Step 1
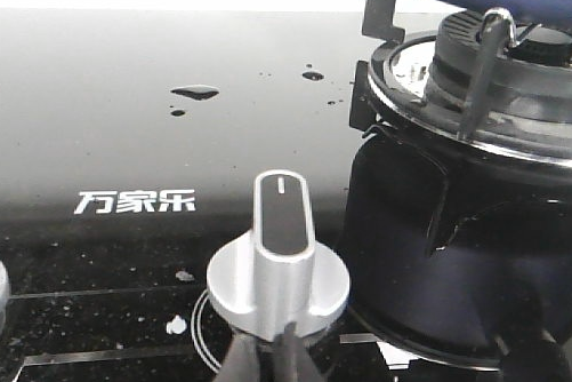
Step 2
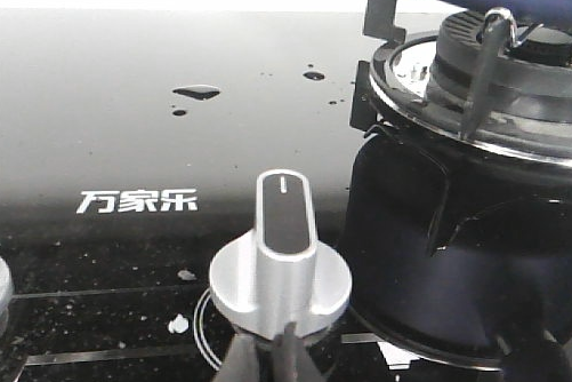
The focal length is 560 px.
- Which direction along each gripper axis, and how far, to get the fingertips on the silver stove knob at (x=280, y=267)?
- Right by 0.004 m, then up by 0.011 m, then forward by 0.029 m
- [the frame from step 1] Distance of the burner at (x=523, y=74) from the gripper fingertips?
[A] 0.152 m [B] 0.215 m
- B
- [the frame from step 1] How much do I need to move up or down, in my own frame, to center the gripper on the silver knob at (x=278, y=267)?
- Up by 0.011 m
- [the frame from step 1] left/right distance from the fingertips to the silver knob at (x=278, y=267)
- Right by 0.004 m
